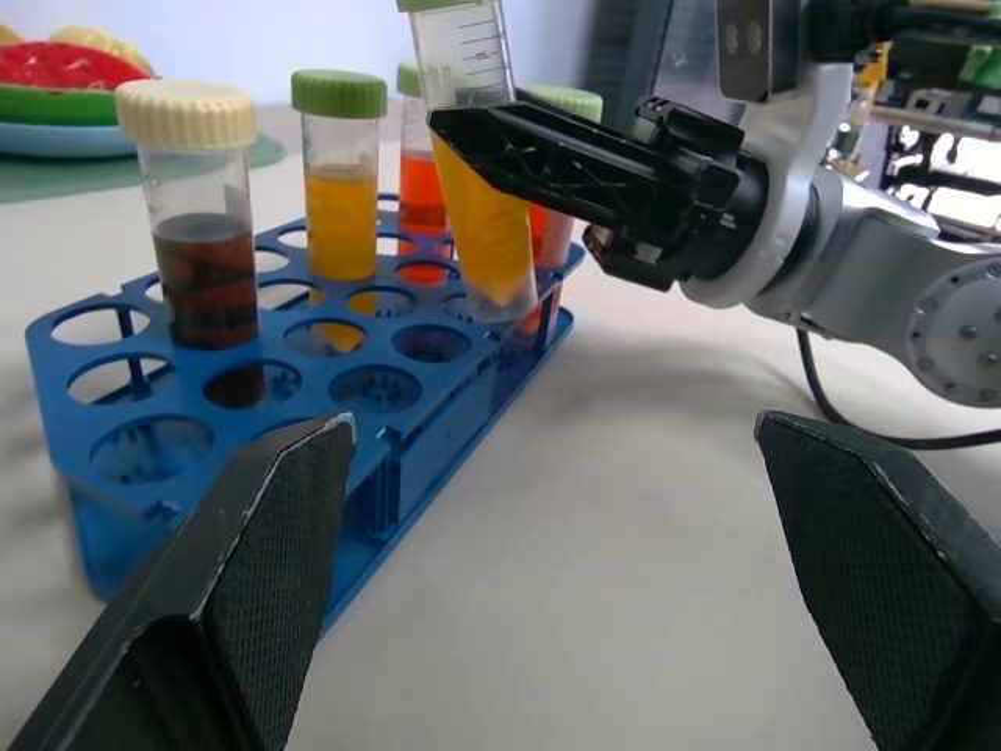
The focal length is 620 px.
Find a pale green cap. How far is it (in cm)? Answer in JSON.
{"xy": [346, 94], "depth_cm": 21.3}
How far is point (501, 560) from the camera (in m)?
0.195
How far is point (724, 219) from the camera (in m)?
0.205
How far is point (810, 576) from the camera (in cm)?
8.7
